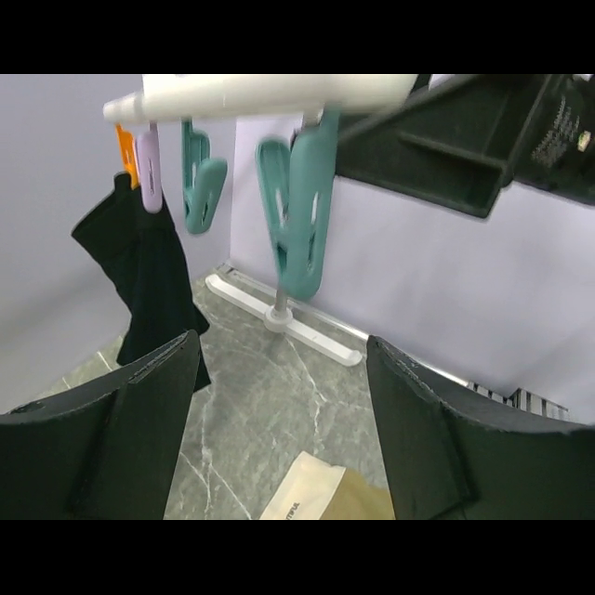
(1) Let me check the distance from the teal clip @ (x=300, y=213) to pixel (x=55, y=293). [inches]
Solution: approx. 20.9 in
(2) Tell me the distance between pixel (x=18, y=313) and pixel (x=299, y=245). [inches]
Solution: approx. 20.5 in
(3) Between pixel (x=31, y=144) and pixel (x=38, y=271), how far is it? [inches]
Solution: approx. 6.4 in
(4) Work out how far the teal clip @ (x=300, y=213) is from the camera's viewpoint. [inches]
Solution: approx. 4.8 in
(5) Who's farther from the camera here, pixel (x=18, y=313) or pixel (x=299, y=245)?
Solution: pixel (x=18, y=313)
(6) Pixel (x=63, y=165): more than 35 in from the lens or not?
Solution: no
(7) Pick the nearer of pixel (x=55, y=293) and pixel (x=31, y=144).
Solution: pixel (x=31, y=144)
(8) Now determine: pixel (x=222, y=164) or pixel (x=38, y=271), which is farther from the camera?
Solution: pixel (x=38, y=271)
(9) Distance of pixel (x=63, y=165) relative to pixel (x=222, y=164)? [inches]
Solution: approx. 15.5 in
